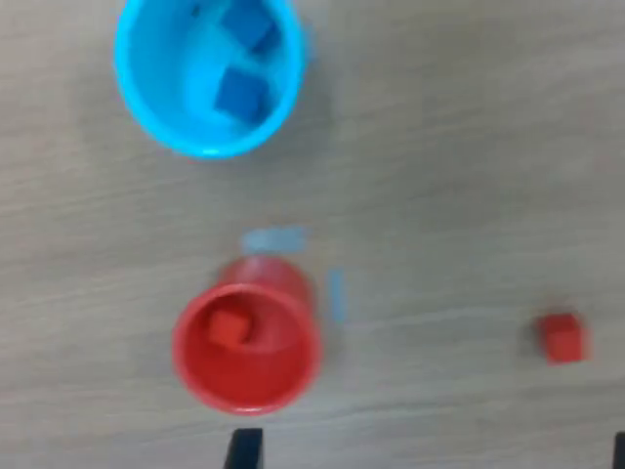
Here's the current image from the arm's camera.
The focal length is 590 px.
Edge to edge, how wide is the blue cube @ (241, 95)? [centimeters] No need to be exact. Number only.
3
